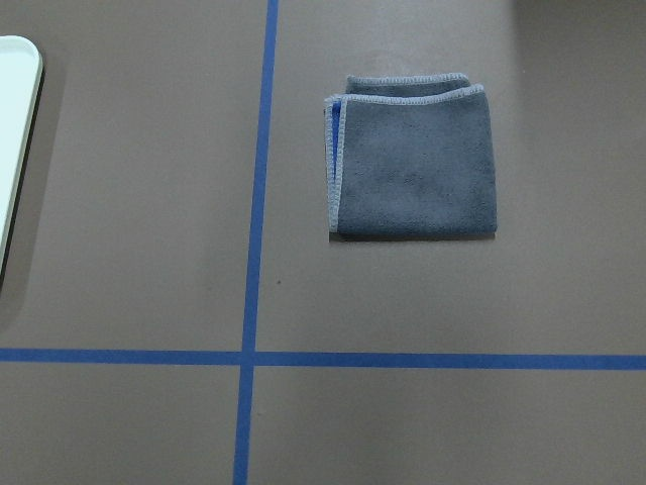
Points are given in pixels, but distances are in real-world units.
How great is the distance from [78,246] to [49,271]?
2.9 cm

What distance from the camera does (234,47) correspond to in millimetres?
419

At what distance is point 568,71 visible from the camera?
38.4 centimetres

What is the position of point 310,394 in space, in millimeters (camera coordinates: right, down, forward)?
(-10, 109, 332)

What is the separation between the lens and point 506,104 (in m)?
0.38

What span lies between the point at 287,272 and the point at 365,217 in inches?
2.88

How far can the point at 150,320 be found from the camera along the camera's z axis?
357 millimetres

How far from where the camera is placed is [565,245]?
34.5 centimetres

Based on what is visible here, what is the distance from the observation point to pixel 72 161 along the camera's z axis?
40.2 centimetres

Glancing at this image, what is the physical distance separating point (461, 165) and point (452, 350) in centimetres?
13.8

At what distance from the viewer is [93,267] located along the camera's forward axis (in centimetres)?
37.4

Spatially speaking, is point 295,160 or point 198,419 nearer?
point 198,419

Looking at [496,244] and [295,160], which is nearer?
[496,244]

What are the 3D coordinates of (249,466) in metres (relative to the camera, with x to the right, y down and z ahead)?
(-0.052, 0.156, 0.323)

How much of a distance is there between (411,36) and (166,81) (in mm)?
219

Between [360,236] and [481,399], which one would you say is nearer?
[481,399]

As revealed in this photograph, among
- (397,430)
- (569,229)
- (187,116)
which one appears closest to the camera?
(397,430)

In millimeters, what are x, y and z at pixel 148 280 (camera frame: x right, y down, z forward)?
(-138, 31, 367)

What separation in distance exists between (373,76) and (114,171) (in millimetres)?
235

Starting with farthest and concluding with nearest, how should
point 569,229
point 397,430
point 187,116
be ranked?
point 187,116, point 569,229, point 397,430

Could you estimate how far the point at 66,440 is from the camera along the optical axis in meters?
0.34

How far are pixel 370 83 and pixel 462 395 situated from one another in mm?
250

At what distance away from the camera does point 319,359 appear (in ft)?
1.11
